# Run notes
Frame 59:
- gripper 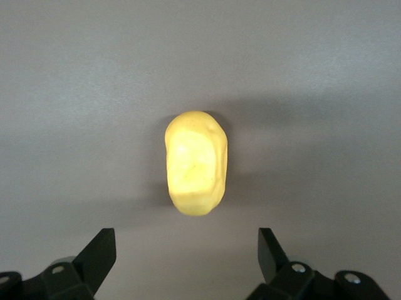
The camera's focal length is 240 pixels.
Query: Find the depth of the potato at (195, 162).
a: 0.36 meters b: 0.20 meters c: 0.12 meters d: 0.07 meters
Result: b
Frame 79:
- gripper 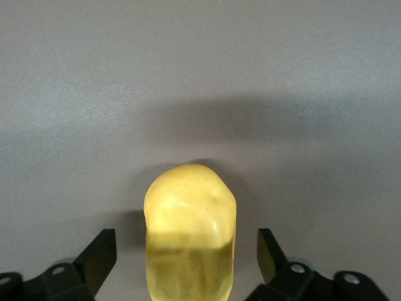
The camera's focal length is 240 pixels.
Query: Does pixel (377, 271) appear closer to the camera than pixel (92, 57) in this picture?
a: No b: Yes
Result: a
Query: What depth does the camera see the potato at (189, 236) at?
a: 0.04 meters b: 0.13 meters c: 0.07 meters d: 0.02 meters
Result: b
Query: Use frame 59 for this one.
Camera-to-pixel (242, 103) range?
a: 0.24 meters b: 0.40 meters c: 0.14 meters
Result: a
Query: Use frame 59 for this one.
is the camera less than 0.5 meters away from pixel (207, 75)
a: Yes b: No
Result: a
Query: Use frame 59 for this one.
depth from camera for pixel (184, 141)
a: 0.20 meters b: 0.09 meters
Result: a
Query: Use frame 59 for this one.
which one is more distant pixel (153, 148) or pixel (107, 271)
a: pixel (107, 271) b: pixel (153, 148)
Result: b
